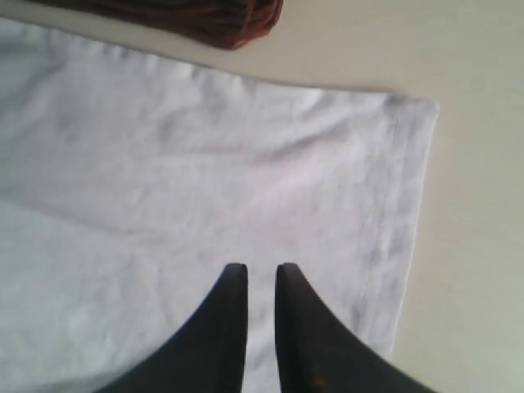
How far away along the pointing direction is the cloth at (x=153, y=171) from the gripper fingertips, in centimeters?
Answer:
Approx. 11.5 centimeters
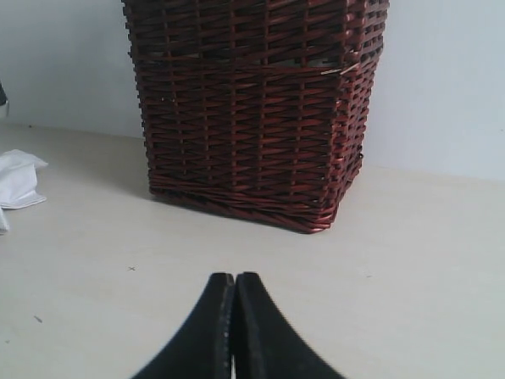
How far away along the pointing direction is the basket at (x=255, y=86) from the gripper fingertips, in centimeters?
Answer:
Approx. 36.1 centimeters
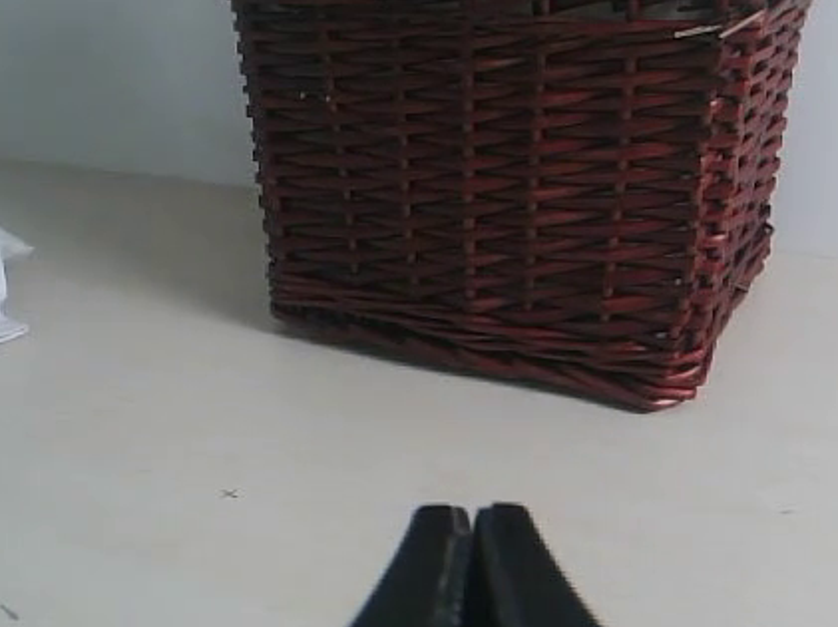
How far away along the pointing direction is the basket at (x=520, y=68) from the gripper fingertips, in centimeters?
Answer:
Approx. 36.1 centimeters
